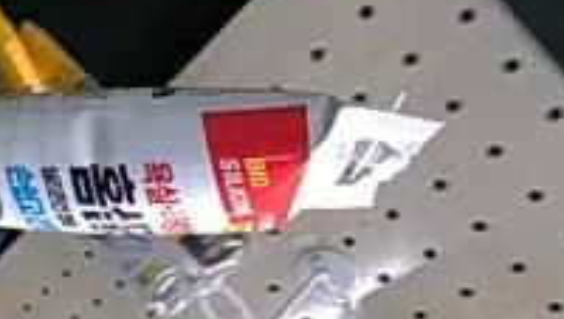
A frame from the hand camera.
**Question:** Calculate the distance from the surface at column 404, row 4 to the surface at column 342, row 40. Answer in inches.
**Answer:** approx 1.2 inches

**Question:** quick q: the surface at column 198, row 74 under 27 inches from the cam?
**Answer:** yes

**Question:** The surface at column 314, row 52 from the surface at column 494, row 88, distance, in inches?
**Answer:** I'd say 3.2 inches.

**Question:** what depth is the surface at column 314, row 52 at
Answer in inches.
**Answer:** It's roughly 11.7 inches from the lens.

**Question:** Determine whether the surface at column 404, row 4 or the surface at column 554, row 297 is closer to the camera.
**Answer:** That would be the surface at column 404, row 4.

**Question:** How far back from the lens is the surface at column 494, row 88, in inches?
**Answer:** I'd estimate 11.2 inches.

**Question:** What distance separates the surface at column 342, row 40 from the camera, in inches?
**Answer:** Roughly 11.3 inches from the viewpoint.

**Question:** I need to know: is the surface at column 365, row 57 over 7 inches from the camera?
**Answer:** yes

